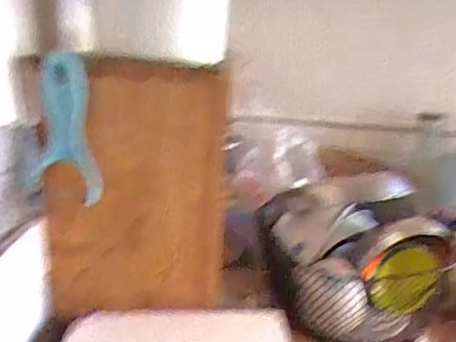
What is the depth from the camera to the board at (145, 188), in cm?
47.5
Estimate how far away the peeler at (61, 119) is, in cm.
43.6
